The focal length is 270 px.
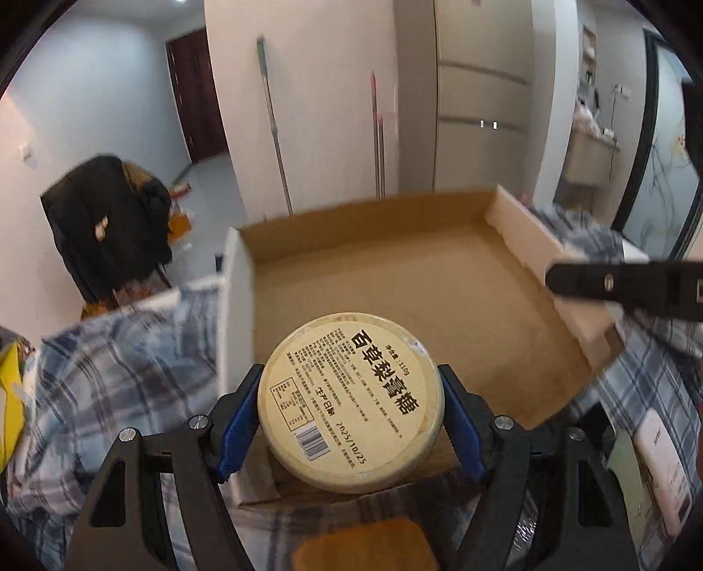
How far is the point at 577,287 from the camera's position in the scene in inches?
3.69

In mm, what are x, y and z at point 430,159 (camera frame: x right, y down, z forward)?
(356, -616, 1062)

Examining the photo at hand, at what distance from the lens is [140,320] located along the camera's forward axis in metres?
0.17

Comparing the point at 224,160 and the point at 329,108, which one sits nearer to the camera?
the point at 329,108

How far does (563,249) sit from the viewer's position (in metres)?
0.16

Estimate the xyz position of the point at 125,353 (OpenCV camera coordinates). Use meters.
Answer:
(-0.158, 0.040, 0.137)

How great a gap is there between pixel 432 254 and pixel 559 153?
5.503 feet

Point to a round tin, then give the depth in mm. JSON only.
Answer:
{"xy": [350, 403], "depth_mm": 85}

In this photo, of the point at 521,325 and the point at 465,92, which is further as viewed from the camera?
the point at 465,92

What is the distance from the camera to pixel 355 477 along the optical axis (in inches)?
2.84

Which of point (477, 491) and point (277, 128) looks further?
point (277, 128)

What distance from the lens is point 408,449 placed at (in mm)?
75

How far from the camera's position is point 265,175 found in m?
1.33

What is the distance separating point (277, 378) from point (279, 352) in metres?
0.01

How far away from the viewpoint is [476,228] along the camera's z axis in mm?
231

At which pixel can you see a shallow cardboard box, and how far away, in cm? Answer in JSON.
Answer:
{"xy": [440, 281], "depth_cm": 19.4}

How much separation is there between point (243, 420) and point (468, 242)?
0.22 meters

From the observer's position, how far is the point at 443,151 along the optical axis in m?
0.98

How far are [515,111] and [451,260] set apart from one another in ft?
4.04
